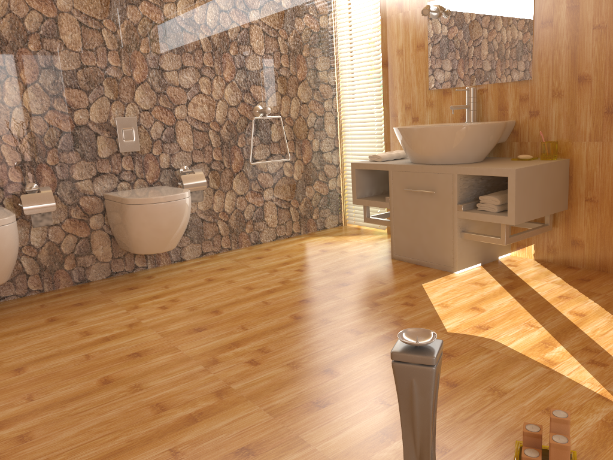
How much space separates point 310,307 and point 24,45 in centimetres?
200

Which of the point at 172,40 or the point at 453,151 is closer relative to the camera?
the point at 453,151

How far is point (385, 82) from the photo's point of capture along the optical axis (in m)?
3.66

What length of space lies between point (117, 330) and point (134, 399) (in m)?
0.67

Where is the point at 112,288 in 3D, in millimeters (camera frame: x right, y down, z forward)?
(-1079, 329, 2958)

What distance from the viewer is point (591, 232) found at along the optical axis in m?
2.72

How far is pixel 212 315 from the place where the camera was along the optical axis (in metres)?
2.45

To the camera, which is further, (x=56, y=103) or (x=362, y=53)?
(x=362, y=53)

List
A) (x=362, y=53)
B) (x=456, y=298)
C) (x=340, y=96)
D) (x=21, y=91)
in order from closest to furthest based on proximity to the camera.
(x=456, y=298) → (x=21, y=91) → (x=362, y=53) → (x=340, y=96)

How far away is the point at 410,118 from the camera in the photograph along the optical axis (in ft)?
11.6

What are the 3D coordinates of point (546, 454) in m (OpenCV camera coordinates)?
(0.60, 0.56, 1.33)

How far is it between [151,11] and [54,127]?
35.2 inches

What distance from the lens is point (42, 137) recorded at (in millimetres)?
2845

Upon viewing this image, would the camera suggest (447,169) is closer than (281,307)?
No

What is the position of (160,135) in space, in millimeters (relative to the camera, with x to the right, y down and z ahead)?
(-889, -578, 3237)

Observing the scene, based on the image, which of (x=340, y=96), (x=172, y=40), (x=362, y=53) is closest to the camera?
(x=172, y=40)

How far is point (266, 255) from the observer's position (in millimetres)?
3478

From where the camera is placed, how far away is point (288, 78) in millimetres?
3743

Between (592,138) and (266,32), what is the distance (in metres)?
2.14

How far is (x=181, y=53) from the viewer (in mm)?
3249

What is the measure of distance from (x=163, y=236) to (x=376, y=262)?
123 cm

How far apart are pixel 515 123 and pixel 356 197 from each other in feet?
3.33

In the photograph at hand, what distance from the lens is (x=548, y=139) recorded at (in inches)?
111
